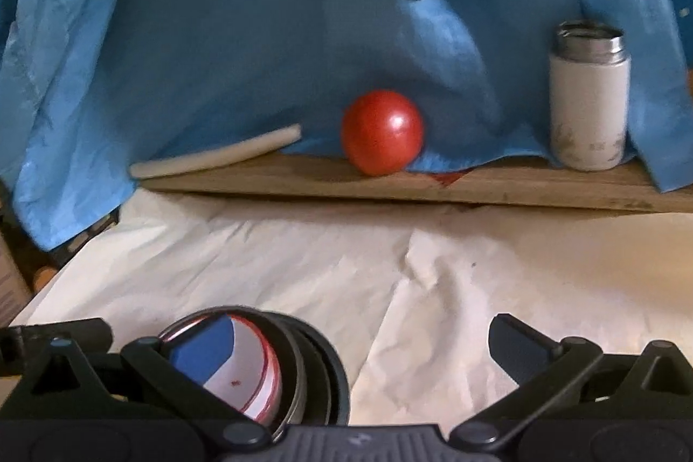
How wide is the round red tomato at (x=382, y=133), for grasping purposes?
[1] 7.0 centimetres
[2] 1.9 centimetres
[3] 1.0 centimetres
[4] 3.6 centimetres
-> [1] 7.0 centimetres
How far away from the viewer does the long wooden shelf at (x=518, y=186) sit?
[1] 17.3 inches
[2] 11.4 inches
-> [2] 11.4 inches
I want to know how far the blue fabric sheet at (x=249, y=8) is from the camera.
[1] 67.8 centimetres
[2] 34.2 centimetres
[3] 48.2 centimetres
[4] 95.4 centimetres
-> [2] 34.2 centimetres
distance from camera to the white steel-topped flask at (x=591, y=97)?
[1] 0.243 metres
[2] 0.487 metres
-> [1] 0.243 metres
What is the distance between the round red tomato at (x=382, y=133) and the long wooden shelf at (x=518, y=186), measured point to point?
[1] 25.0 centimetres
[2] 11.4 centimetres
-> [2] 11.4 centimetres
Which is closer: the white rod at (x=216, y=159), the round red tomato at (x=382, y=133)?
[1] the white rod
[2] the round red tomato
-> [2] the round red tomato
